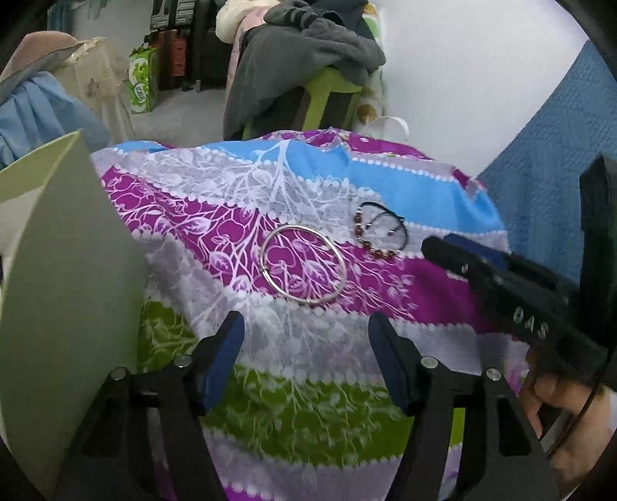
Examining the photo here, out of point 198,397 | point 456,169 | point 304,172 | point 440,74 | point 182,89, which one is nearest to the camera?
point 198,397

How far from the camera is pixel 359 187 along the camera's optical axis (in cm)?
21.3

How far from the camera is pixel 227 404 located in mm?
108

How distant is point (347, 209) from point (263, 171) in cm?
8.2

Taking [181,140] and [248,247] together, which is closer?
[248,247]

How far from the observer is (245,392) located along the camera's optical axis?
110 mm

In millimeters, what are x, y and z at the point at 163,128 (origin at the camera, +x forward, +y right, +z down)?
(833, -651, -577)

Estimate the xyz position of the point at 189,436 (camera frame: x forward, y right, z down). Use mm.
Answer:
(43, -30, 48)

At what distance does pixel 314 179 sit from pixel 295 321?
13.1cm

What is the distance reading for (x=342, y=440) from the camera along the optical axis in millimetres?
111

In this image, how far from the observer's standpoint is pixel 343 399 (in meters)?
0.130

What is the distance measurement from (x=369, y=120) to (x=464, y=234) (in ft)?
1.805

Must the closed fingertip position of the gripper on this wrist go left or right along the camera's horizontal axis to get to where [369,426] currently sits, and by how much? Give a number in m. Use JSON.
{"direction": "right", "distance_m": 0.042}

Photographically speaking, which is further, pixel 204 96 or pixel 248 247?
pixel 204 96

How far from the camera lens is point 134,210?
12.7cm

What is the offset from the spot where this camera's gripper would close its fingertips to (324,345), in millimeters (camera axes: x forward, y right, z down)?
(17, 13, 25)

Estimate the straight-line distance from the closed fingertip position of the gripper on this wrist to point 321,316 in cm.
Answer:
3.0

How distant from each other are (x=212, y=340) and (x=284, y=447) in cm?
7.8

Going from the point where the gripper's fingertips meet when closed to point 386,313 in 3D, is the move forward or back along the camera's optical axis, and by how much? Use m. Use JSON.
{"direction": "forward", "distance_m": 0.043}

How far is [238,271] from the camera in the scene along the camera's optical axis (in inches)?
6.16

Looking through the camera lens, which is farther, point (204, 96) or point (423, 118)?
point (204, 96)

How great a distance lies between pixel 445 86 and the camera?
1.260 feet

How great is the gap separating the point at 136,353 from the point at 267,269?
0.104 metres

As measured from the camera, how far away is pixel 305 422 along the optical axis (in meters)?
0.111

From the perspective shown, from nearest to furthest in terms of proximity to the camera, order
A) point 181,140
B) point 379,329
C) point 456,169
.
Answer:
point 379,329
point 456,169
point 181,140

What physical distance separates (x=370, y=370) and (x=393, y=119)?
0.483m

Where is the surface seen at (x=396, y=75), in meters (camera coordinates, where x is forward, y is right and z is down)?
(0.541, 0.283, -0.556)
